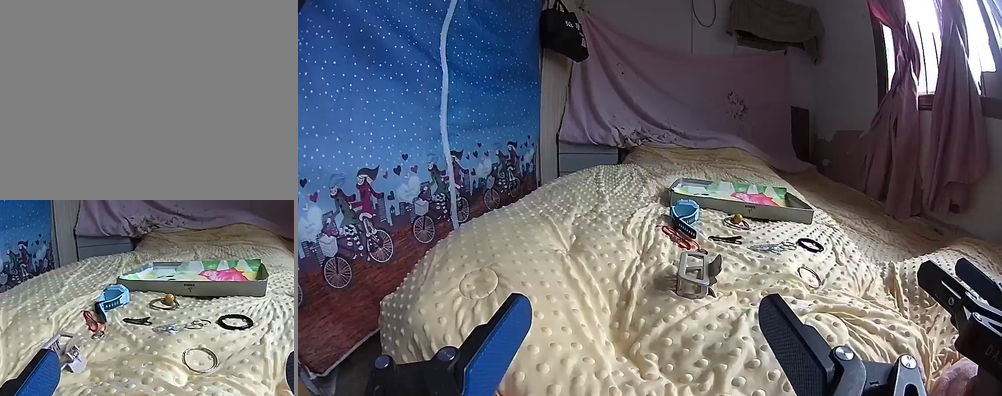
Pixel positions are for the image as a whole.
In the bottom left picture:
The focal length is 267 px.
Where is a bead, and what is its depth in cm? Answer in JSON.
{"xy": [168, 299], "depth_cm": 52.2}
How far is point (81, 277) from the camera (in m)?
0.75
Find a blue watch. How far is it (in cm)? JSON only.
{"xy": [111, 301], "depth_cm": 49.9}
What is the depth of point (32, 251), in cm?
128.2
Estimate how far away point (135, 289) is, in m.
0.60
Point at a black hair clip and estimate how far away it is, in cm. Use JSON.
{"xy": [137, 321], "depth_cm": 44.9}
